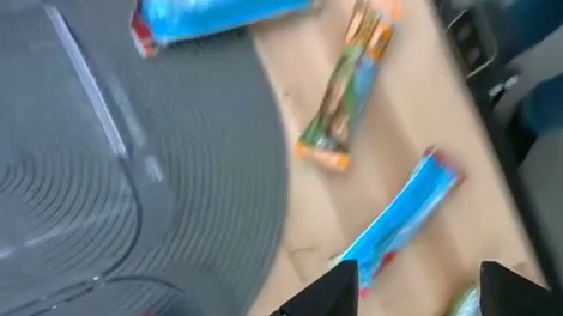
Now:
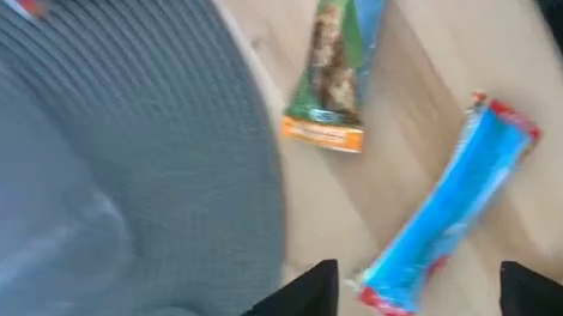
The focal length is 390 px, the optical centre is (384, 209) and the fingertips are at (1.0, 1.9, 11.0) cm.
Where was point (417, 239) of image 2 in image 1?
[376, 237]
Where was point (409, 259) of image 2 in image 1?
[369, 250]
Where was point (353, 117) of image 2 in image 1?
[344, 148]
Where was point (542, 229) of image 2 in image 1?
[464, 240]
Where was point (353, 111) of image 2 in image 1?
[345, 144]
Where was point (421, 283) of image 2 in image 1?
[376, 267]
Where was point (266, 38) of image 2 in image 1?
[293, 91]
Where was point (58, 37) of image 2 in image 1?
[159, 72]
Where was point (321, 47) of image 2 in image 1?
[329, 102]
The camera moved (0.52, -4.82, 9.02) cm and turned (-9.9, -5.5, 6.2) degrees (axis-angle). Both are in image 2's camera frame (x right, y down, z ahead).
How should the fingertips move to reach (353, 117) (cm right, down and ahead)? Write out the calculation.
Match in image 1: (344, 148)
Lens distortion: small
Without the rotation = (344, 148) rotated by (9.9, 5.5, -6.2) degrees = (370, 80)
Disparity in y = 80 - 117 = -37 px
Pixels from centre = 80 - 209 = -129 px
Depth = (focal length · move down - pixels from centre · move ahead) / disparity = (390 · (-4.82) - (-129) · 9.02) / (-37) = (-1879.8 - (-1163.58)) / (-37) = -716.22 / (-37) = 19.4 cm
Right of the camera = (x - centre x) · depth / focal length = (353 - 384) · 19.4 / 390 = -1.5 cm
Down from the camera = (y - centre y) · depth / focal length = (117 - 209) · 19.4 / 390 = -4.6 cm
From the fingertips = (right, down, depth) - fingertips = (-1.5, -4.6, 19.4) - (1.0, 1.9, 11.0) = (-2.5, -6.5, 8.4) cm
Would closing now pinch that exact spot? no
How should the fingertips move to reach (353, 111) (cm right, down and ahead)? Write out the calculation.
Match in image 1: (345, 144)
Lens distortion: small
Without the rotation = (345, 144) rotated by (9.9, 5.5, -6.2) degrees = (371, 75)
Disparity in y = 75 - 111 = -36 px
Pixels from centre = 75 - 209 = -134 px
Depth = (focal length · move down - pixels from centre · move ahead) / disparity = (390 · (-4.82) - (-134) · 9.02) / (-36) = (-1879.8 - (-1208.68)) / (-36) = -671.12 / (-36) = 18.6 cm
Right of the camera = (x - centre x) · depth / focal length = (353 - 384) · 18.6 / 390 = -1.5 cm
Down from the camera = (y - centre y) · depth / focal length = (111 - 209) · 18.6 / 390 = -4.7 cm
From the fingertips = (right, down, depth) - fingertips = (-1.5, -4.7, 18.6) - (1.0, 1.9, 11.0) = (-2.5, -6.6, 7.6) cm
Would closing now pinch that exact spot? no
